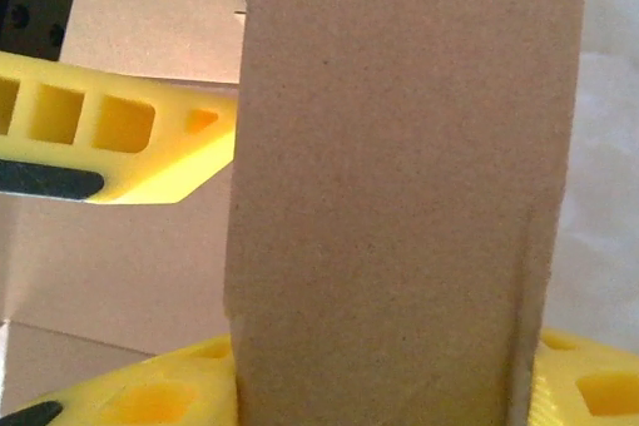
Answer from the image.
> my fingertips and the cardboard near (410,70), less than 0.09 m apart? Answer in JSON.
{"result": true}
